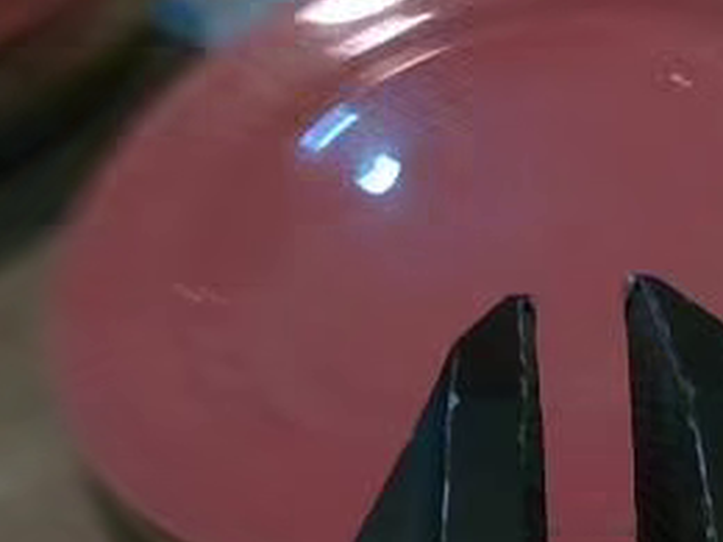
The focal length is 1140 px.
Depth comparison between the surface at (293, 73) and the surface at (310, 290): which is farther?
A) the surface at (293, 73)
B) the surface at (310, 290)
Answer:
A
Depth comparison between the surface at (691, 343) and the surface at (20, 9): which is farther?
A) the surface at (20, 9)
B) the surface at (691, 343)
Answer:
A
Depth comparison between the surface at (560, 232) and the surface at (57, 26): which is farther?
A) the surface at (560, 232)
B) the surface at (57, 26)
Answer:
B
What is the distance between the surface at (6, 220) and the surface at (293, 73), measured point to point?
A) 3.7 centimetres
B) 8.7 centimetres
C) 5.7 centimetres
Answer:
B
